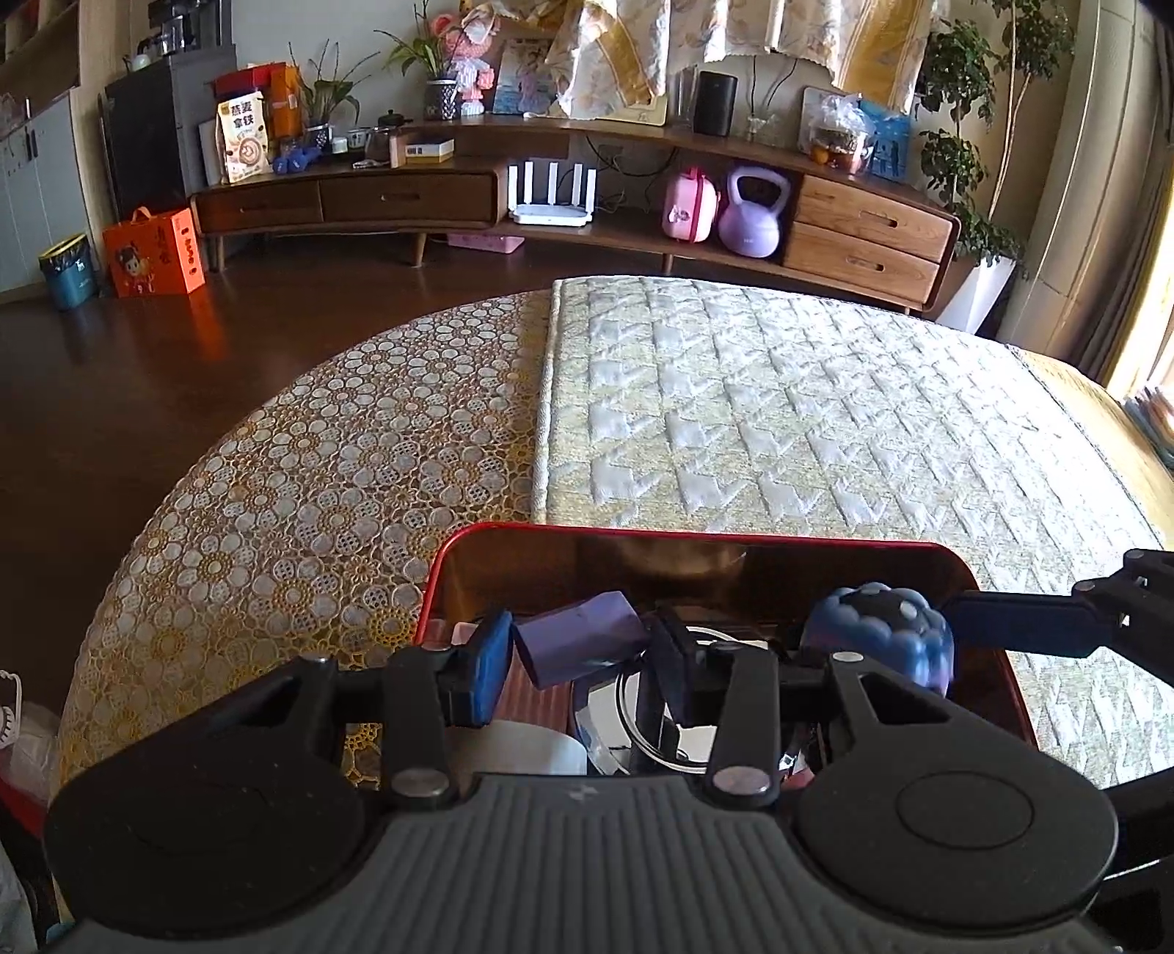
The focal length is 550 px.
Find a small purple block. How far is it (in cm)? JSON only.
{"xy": [580, 647], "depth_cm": 13.8}
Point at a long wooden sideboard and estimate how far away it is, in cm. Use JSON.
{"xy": [731, 255], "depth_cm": 141.5}
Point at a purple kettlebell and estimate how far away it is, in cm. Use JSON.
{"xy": [750, 212], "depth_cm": 133.5}
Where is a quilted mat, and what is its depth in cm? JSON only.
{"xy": [806, 417], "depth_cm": 31.9}
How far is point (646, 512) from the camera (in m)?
0.254
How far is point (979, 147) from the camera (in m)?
1.116
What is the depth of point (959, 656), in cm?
15.4
